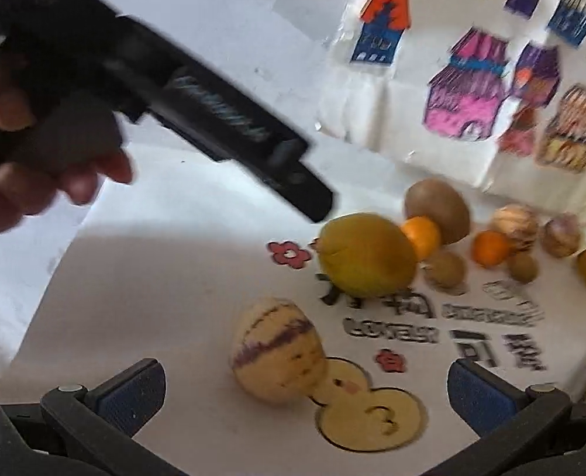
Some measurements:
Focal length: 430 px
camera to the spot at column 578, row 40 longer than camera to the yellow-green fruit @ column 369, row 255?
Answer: Yes.
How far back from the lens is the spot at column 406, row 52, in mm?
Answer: 359 mm.
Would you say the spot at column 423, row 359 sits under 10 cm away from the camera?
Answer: No.
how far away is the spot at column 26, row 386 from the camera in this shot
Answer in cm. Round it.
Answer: 17 cm.
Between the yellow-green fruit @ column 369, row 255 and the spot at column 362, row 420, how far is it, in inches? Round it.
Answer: 4 in.
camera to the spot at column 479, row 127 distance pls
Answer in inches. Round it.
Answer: 15 in.
